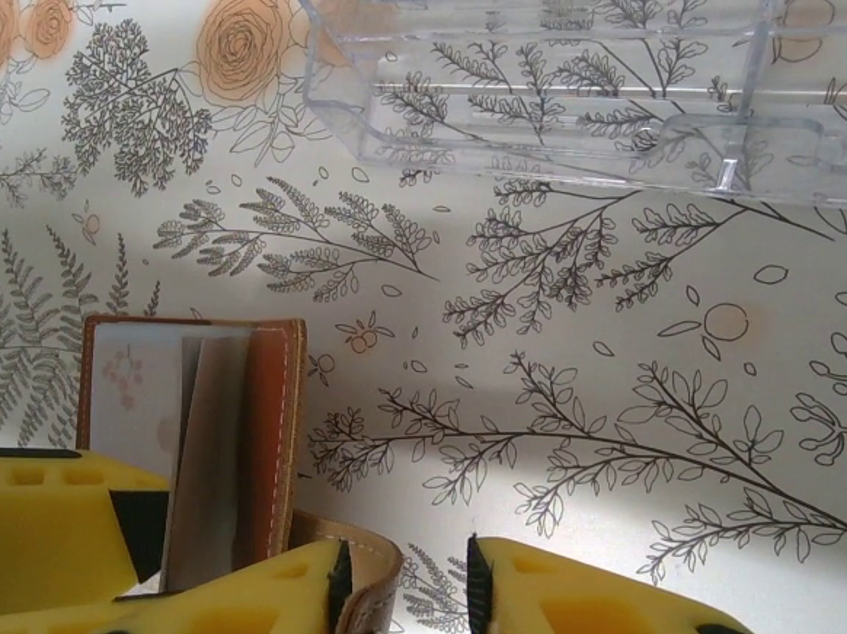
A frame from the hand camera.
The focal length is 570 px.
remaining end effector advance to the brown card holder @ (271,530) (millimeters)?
17 mm.
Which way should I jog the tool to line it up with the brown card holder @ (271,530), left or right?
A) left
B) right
A
